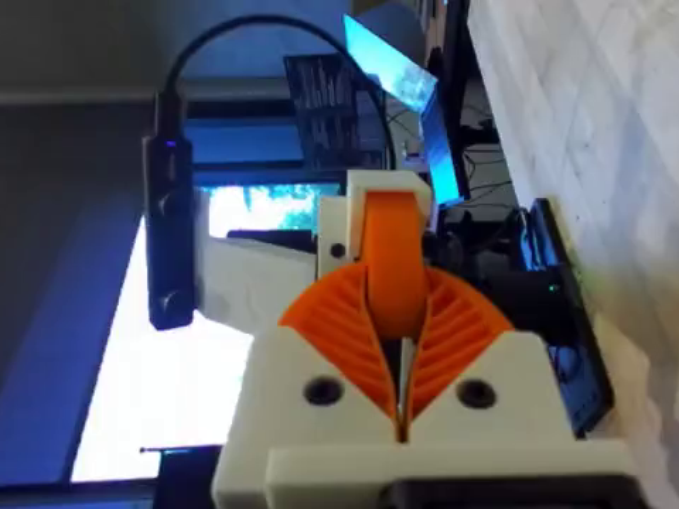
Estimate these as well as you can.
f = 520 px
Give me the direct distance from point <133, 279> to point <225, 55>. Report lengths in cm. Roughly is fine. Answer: About 144 cm.
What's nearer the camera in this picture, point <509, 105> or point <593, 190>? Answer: Point <593, 190>.
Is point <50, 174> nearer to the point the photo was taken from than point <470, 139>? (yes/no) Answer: No.
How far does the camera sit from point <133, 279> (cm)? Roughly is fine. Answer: About 275 cm.
